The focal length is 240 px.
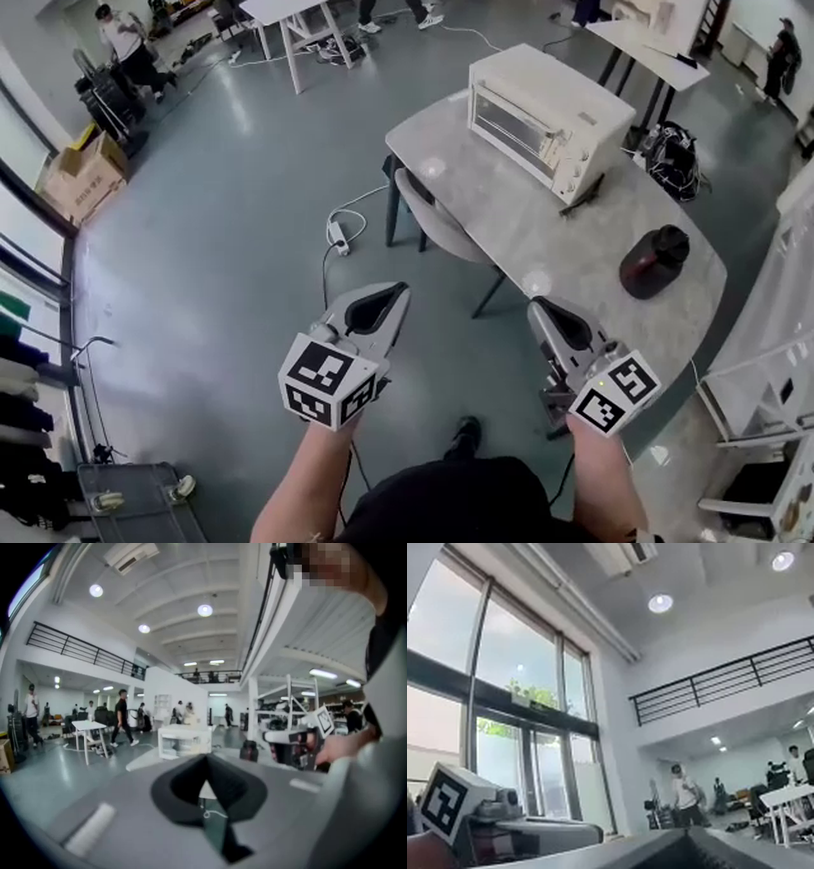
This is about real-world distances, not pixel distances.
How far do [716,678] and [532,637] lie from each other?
3.90m

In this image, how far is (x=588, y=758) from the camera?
4498 millimetres

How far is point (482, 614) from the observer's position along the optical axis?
123.89 inches

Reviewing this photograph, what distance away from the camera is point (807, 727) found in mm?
5433

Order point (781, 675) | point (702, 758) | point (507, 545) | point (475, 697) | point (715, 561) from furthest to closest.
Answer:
point (702, 758) > point (715, 561) > point (781, 675) > point (507, 545) > point (475, 697)

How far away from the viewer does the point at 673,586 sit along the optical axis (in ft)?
18.26

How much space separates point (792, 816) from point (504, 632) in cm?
458.0

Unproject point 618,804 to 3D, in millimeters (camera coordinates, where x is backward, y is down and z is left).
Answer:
(-4199, 1779, -81)

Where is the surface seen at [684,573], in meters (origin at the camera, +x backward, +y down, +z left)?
(-5.243, -3.285, -1.645)

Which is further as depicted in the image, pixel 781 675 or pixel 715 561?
pixel 715 561

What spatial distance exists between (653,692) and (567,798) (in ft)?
10.88

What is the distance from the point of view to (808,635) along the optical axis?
13.595 feet

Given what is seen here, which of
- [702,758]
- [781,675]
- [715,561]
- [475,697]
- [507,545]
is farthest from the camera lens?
[702,758]

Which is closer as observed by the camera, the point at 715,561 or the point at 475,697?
the point at 475,697

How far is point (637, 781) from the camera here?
15.853 feet

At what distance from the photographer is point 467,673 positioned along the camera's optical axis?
2.77 m

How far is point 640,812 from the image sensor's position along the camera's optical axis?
4455 mm

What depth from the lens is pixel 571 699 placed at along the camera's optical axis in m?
4.77

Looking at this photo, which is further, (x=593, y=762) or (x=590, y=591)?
(x=590, y=591)

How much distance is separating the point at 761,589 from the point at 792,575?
1028mm

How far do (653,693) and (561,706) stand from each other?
2471 millimetres

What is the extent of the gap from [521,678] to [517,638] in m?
0.67

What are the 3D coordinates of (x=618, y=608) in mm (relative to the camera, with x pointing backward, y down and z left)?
(-6076, -2517, -118)
